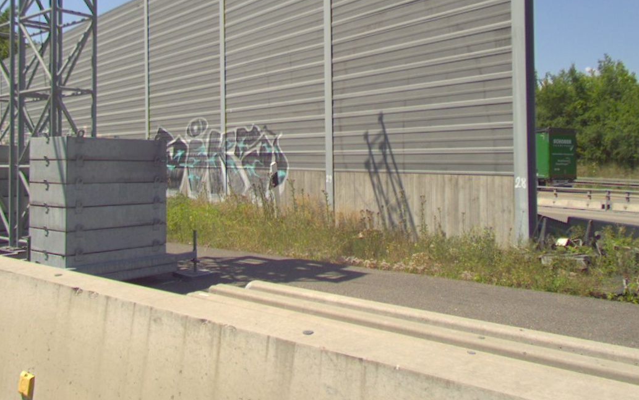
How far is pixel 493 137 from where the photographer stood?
8768 mm

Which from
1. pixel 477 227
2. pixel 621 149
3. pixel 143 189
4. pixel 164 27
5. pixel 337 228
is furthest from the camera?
pixel 621 149

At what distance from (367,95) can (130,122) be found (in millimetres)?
10097

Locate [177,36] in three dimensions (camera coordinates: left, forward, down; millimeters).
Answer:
(3782, 15950, -4227)

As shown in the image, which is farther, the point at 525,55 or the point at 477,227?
the point at 477,227

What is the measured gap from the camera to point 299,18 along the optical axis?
12.0 meters

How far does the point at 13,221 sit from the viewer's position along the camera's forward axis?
27.2 feet

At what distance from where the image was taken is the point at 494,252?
291 inches

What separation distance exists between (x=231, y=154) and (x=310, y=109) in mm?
3174

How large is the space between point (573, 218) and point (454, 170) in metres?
2.37

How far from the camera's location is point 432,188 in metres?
9.66

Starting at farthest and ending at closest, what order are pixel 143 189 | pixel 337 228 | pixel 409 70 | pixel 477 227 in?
pixel 337 228 > pixel 409 70 > pixel 477 227 > pixel 143 189

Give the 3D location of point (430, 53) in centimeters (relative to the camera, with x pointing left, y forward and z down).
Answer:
(-168, 944, -217)

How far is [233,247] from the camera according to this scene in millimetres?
9760

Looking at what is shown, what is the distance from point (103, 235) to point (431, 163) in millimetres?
5197

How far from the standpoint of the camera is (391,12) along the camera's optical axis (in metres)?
10.1

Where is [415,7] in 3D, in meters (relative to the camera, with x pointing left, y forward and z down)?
(-1.50, 9.62, -2.91)

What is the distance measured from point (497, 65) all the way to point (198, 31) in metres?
8.90

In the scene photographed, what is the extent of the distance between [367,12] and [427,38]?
146 cm

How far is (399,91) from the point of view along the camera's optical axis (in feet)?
32.7

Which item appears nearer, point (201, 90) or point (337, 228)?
point (337, 228)

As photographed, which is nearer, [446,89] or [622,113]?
[446,89]

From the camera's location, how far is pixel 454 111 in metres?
9.19
